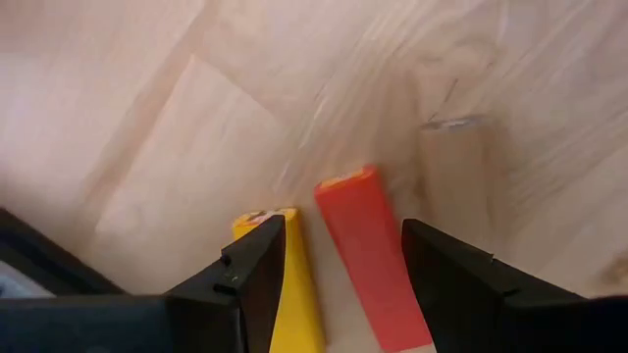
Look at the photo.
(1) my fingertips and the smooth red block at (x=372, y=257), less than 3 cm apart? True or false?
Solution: True
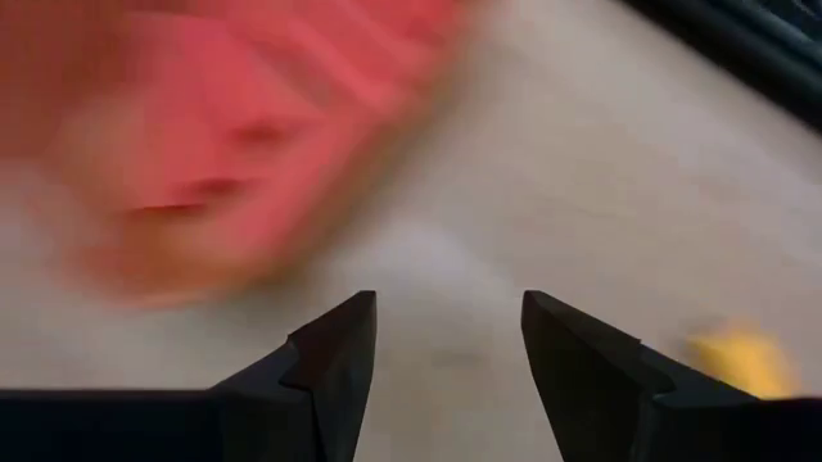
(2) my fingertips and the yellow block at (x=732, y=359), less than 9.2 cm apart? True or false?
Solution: False
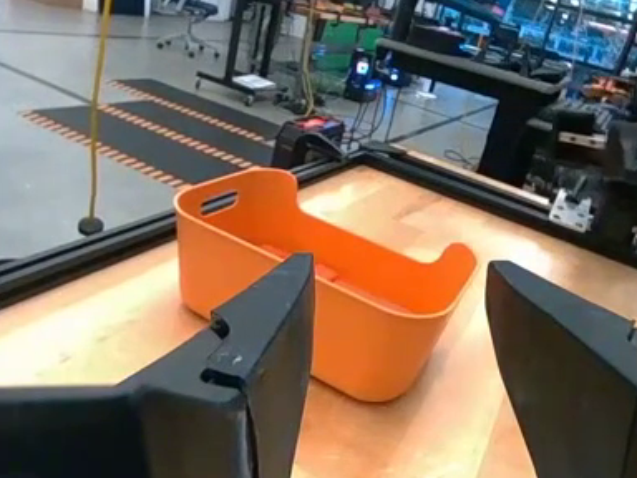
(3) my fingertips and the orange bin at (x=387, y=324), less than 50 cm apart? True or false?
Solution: True
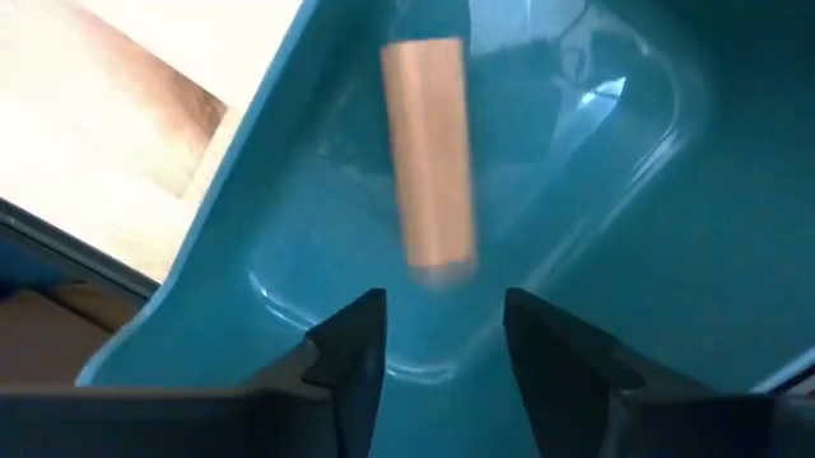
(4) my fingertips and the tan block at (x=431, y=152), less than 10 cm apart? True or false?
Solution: True
